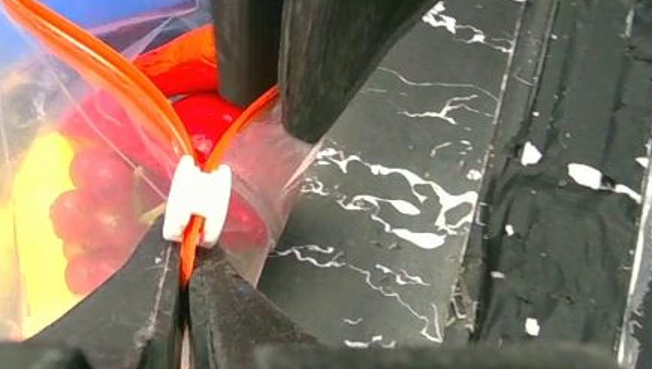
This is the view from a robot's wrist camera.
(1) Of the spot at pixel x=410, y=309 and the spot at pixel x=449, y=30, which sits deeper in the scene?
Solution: spot at pixel x=449, y=30
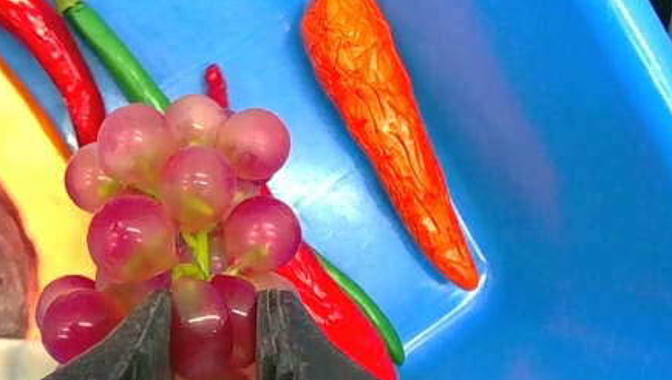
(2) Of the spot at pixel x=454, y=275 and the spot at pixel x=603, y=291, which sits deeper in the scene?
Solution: spot at pixel x=454, y=275
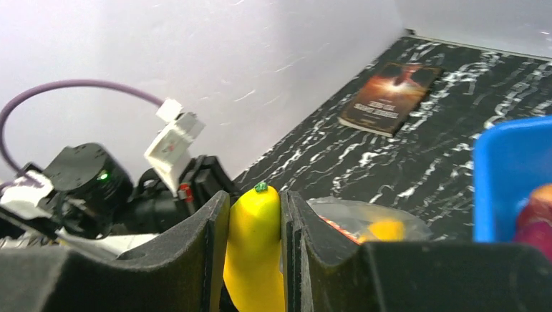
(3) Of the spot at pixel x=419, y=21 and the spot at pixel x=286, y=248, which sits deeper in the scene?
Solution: spot at pixel x=419, y=21
